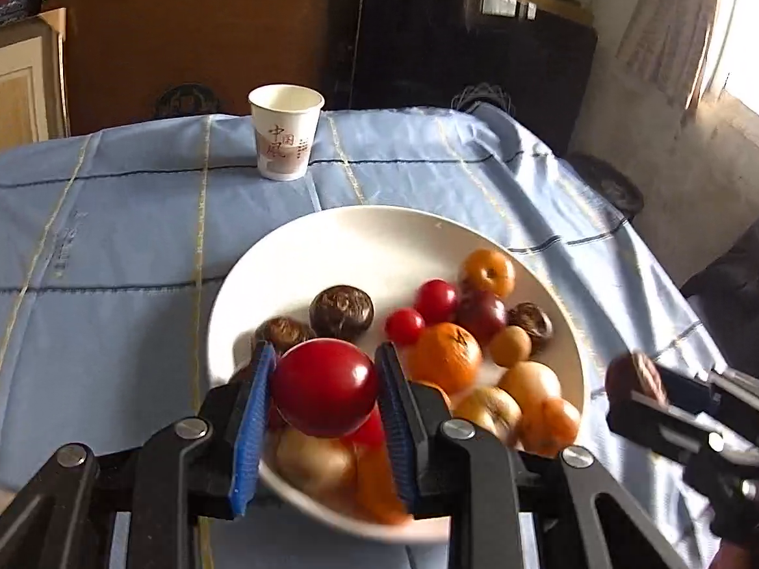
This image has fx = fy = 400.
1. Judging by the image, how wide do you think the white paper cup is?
6.1 centimeters.
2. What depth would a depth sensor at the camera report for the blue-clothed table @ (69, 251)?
30.4 centimeters.
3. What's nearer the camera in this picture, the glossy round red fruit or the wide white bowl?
The glossy round red fruit.
